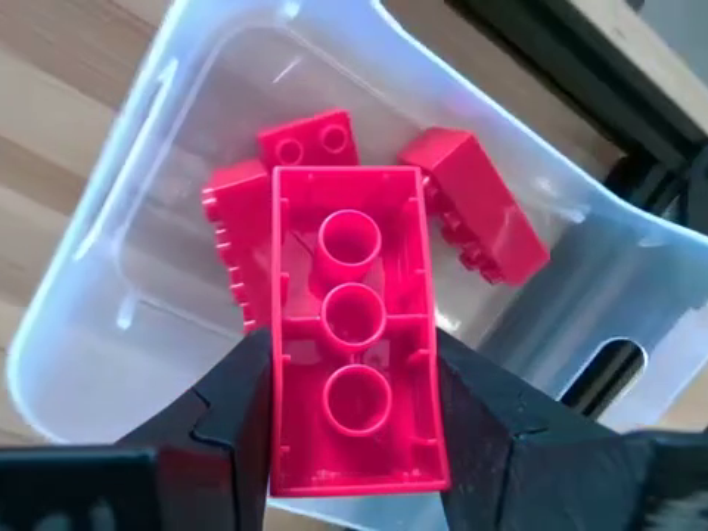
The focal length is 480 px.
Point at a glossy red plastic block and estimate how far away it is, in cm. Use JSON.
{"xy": [357, 443], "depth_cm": 9.1}
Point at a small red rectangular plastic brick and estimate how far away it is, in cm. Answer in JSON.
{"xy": [309, 142], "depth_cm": 15.9}
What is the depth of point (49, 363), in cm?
20.2
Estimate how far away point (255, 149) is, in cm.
18.6
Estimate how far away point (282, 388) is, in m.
0.091
